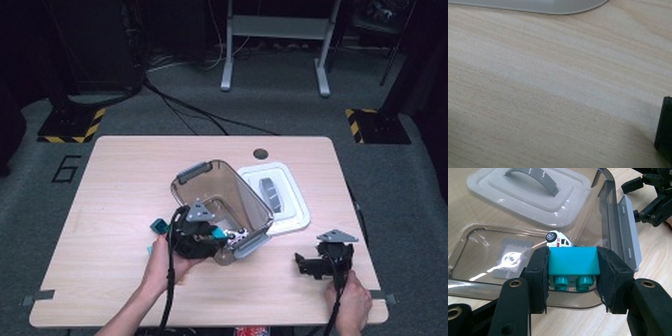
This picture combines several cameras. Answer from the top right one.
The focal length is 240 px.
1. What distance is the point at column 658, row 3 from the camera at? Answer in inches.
Its depth is about 5.8 inches.
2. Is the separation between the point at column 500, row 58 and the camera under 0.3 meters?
Yep
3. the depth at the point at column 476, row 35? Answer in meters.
Close to 0.119 meters.
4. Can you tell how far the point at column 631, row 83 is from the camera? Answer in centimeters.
Looks like 11.8 centimeters.
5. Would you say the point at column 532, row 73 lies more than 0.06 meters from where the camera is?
Yep
